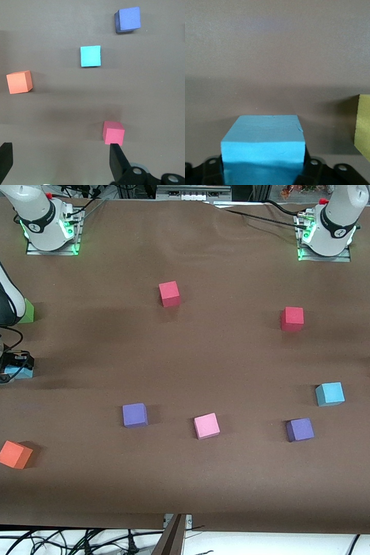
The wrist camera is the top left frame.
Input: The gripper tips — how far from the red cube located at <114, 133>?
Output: approximately 0.416 m
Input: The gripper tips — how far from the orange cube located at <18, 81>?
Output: approximately 0.394 m
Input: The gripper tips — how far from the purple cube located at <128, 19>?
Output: approximately 0.431 m
